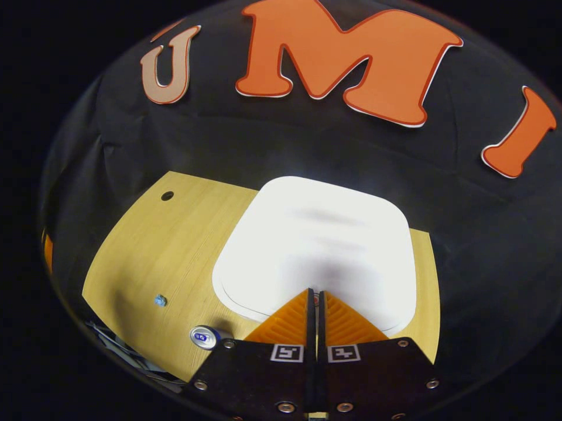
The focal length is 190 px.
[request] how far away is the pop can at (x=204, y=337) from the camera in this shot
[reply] 23.3 centimeters
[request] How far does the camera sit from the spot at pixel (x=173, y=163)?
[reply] 61.0 centimeters
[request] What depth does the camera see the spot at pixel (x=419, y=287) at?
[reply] 37.3 centimeters
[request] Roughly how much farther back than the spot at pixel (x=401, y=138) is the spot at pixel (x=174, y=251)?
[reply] 20.7 centimeters
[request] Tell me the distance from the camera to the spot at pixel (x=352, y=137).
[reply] 31.1 centimeters
